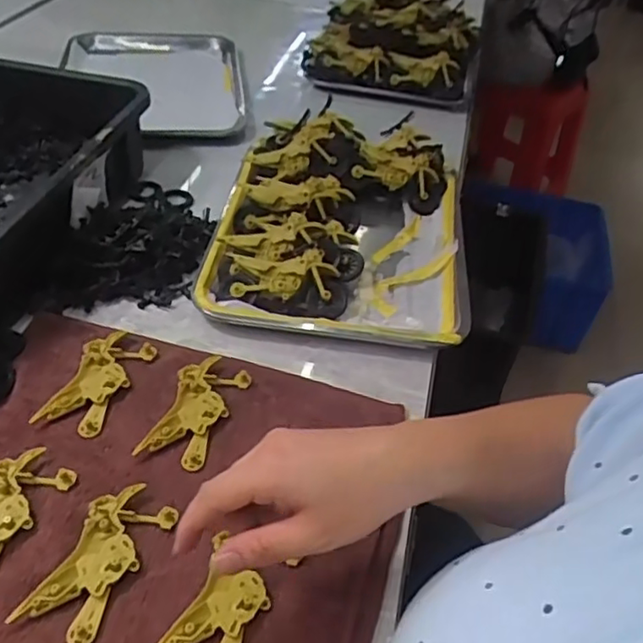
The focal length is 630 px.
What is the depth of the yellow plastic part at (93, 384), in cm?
51.1
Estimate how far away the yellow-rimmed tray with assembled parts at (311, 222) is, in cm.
67.7
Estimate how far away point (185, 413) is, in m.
0.49
